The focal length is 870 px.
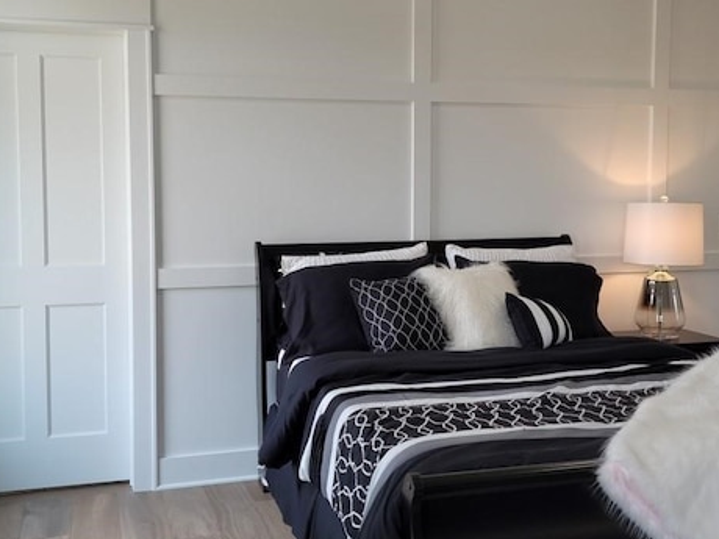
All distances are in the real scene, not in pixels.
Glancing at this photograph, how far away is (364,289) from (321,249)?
19.2 inches

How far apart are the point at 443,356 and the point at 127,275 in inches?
59.7

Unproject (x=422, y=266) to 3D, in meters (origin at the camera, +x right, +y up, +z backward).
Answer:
(0.26, 0.01, -3.63)

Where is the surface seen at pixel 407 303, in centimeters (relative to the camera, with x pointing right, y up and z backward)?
(18, -13, -326)

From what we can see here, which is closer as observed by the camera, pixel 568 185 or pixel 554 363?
pixel 554 363

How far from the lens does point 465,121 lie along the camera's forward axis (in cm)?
398

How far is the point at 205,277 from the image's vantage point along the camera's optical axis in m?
3.73

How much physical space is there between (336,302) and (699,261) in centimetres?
177

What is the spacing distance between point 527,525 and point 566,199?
99.7 inches

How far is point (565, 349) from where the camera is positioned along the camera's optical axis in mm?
3104

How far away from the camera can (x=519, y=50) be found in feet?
13.2

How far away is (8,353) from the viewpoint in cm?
365

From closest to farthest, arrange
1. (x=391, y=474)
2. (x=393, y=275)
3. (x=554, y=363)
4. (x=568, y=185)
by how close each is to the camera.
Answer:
(x=391, y=474), (x=554, y=363), (x=393, y=275), (x=568, y=185)

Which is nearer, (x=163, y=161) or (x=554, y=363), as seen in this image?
(x=554, y=363)

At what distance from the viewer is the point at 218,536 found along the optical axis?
326cm

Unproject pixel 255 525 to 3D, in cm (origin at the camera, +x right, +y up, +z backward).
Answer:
(-39, -97, -336)

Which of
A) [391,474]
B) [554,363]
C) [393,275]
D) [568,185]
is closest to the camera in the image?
[391,474]

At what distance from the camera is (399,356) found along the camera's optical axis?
9.71ft

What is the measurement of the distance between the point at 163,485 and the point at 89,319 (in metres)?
0.77

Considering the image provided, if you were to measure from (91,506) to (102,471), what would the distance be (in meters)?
0.25

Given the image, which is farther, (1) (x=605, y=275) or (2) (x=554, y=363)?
(1) (x=605, y=275)

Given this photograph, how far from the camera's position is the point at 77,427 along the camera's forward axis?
3768 millimetres

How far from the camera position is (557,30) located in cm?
406
